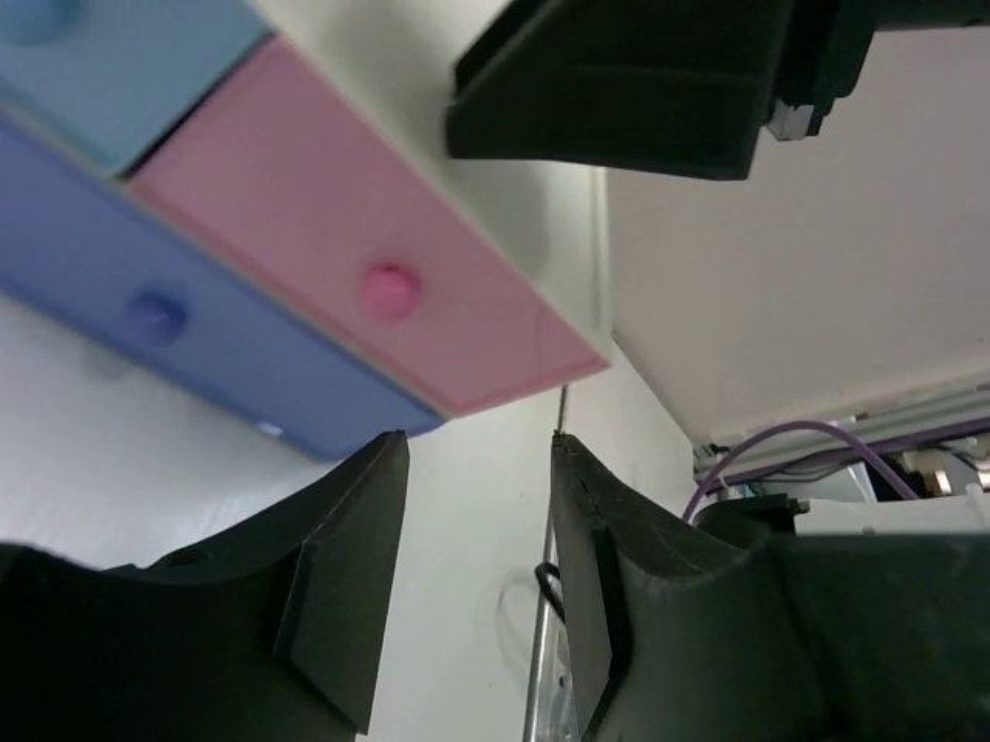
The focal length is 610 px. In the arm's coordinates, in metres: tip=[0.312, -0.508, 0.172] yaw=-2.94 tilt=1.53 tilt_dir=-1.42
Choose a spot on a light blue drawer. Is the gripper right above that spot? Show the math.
Light blue drawer: at (104, 73)
Spot straight below the gripper: (168, 579)
Offset right in the picture ≈ -0.100 m
Offset up in the picture ≈ 0.069 m
Picture right, in the arm's axes = (cos(yaw), sin(yaw)) = (cos(-2.94), sin(-2.94)) = (-0.980, -0.200)
Picture up, in the arm's axes = (-sin(yaw), cos(yaw)) = (0.200, -0.980)
Move = offset right × picture right + offset up × picture up = -0.100 × (-0.980, -0.200) + 0.069 × (0.200, -0.980) = (0.112, -0.048) m
Target = tip + move = (0.312, -0.508) + (0.112, -0.048) = (0.424, -0.556) m
Distance to move = √(0.112² + (-0.048)²) = 0.122 m
Lined up (within 0.02 m)? 0.122 ≥ 0.02, so no
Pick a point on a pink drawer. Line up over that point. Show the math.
Pink drawer: at (273, 176)
Spot straight below the gripper: (168, 579)
Offset right in the picture ≈ -0.058 m (measured parallel to the ground, though from here the point appears right of the landing spot)
Offset up in the picture ≈ 0.071 m
Picture right, in the arm's axes = (cos(yaw), sin(yaw)) = (cos(-2.94), sin(-2.94)) = (-0.980, -0.200)
Picture up, in the arm's axes = (-sin(yaw), cos(yaw)) = (0.200, -0.980)
Move = offset right × picture right + offset up × picture up = -0.058 × (-0.980, -0.200) + 0.071 × (0.200, -0.980) = (0.071, -0.058) m
Target = tip + move = (0.312, -0.508) + (0.071, -0.058) = (0.383, -0.566) m
Distance to move = √(0.071² + (-0.058)²) = 0.092 m
Lined up already (within 0.02 m)? 0.092 ≥ 0.02, so no
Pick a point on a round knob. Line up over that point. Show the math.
Round knob: at (390, 292)
Spot straight below the gripper: (168, 579)
Offset right in the picture ≈ -0.008 m (measured parallel to the ground, though from here the point appears right of the landing spot)
Offset up in the picture ≈ 0.067 m
Picture right, in the arm's axes = (cos(yaw), sin(yaw)) = (cos(-2.94), sin(-2.94)) = (-0.980, -0.200)
Picture up, in the arm's axes = (-sin(yaw), cos(yaw)) = (0.200, -0.980)
Move = offset right × picture right + offset up × picture up = -0.008 × (-0.980, -0.200) + 0.067 × (0.200, -0.980) = (0.021, -0.064) m
Target = tip + move = (0.312, -0.508) + (0.021, -0.064) = (0.333, -0.572) m
Distance to move = √(0.021² + (-0.064)²) = 0.067 m
Lined up already (within 0.02 m)? 0.067 ≥ 0.02, so no
